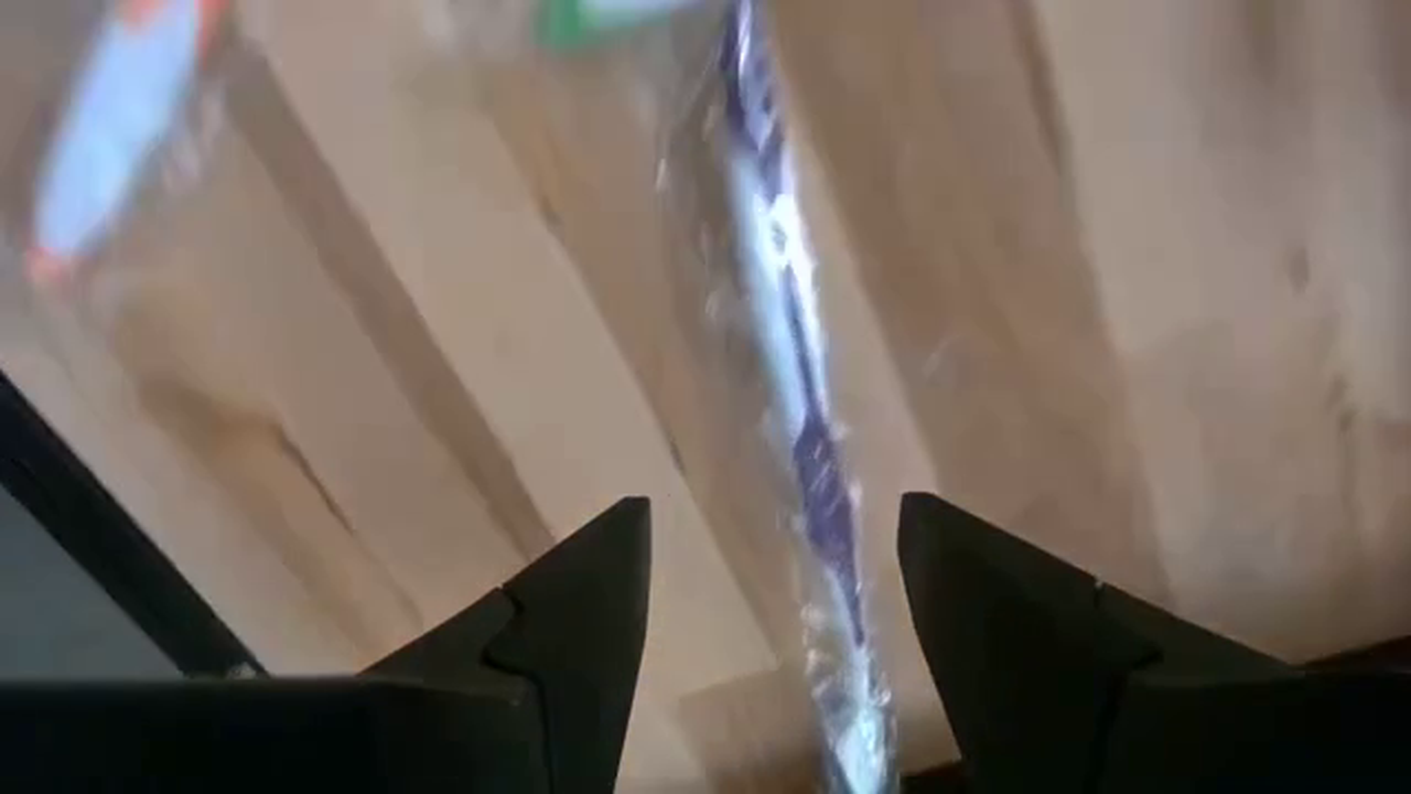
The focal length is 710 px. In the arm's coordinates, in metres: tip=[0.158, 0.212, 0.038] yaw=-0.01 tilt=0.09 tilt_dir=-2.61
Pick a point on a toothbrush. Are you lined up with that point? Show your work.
Toothbrush: at (135, 80)
Where the gripper would land: (787, 392)
Gap right in the picture ≈ -0.124 m
Gap up in the picture ≈ 0.062 m
Picture right, in the arm's axes = (cos(yaw), sin(yaw)) = (cos(-0.01), sin(-0.01)) = (1.000, -0.010)
Picture up, in the arm's axes = (-sin(yaw), cos(yaw)) = (0.010, 1.000)
Move = gap right * picture right + gap up * picture up = -0.124 * (1.000, -0.010) + 0.062 * (0.010, 1.000) = (-0.123, 0.063) m
New position = tip + move = (0.158, 0.212) + (-0.123, 0.063) = (0.035, 0.275) m
Distance to move = sqrt((-0.123)^2 + 0.063^2) = 0.138 m
Lined up (within 0.02 m)? 0.138 >= 0.02, so no
